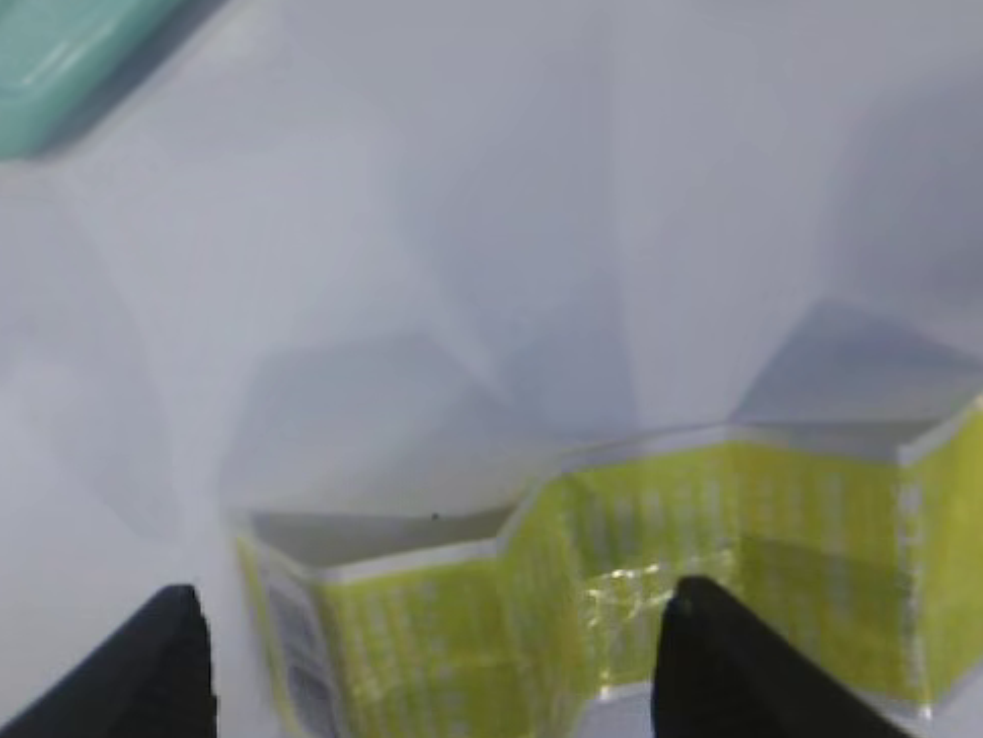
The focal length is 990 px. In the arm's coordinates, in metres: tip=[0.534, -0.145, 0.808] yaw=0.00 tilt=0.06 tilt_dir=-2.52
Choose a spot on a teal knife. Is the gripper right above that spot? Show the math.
Teal knife: pixel (49, 45)
Spot straight below the gripper: (426, 611)
Error right in the picture ≈ -0.041 m
Error up in the picture ≈ 0.063 m
Picture right, in the arm's axes = (cos(yaw), sin(yaw)) = (cos(0.00), sin(0.00)) = (1.000, 0.000)
Picture up, in the arm's axes = (-sin(yaw), cos(yaw)) = (0.000, 1.000)
Move = error right · picture right + error up · picture up = -0.041 · (1.000, 0.000) + 0.063 · (0.000, 1.000) = (-0.041, 0.063) m
Target = tip + move = (0.534, -0.145) + (-0.041, 0.063) = (0.493, -0.082) m
Distance to move = √((-0.041)² + 0.063²) = 0.075 m
Lined up (within 0.02 m)? 0.075 ≥ 0.02, so no
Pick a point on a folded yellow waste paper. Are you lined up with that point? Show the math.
Folded yellow waste paper: pixel (635, 603)
Spot straight below the gripper: (426, 611)
Error right in the picture ≈ 0.028 m
Error up in the picture ≈ -0.006 m
Picture right, in the arm's axes = (cos(yaw), sin(yaw)) = (cos(0.00), sin(0.00)) = (1.000, 0.000)
Picture up, in the arm's axes = (-sin(yaw), cos(yaw)) = (0.000, 1.000)
Move = error right · picture right + error up · picture up = 0.028 · (1.000, 0.000) + (-0.006) · (0.000, 1.000) = (0.028, -0.006) m
Target = tip + move = (0.534, -0.145) + (0.028, -0.006) = (0.562, -0.151) m
Distance to move = √(0.028² + (-0.006)²) = 0.029 m
Lined up (within 0.02 m)? 0.029 ≥ 0.02, so no
